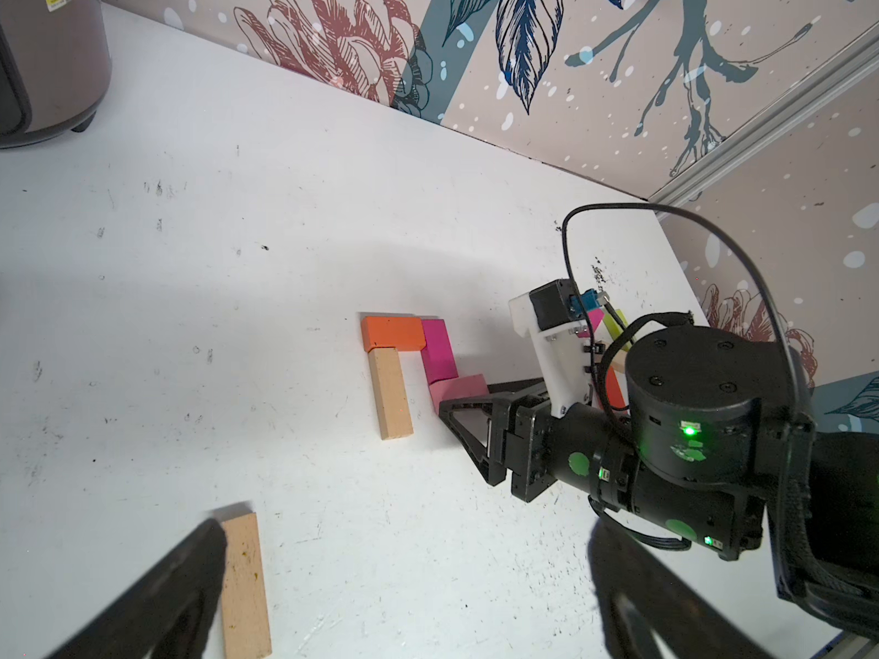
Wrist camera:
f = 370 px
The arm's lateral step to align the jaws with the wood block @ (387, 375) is 0.6 inches left.
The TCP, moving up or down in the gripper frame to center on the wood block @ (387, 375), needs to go 4.0 inches down.
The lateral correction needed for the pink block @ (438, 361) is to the right.
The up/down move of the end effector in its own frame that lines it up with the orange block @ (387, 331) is 3.0 inches down.
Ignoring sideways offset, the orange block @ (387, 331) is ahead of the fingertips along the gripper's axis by 9.7 inches.
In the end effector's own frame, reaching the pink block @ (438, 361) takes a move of 1.3 inches right, 4.2 inches down and 9.7 inches forward.
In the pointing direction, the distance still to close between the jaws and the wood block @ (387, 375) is 8.4 inches.
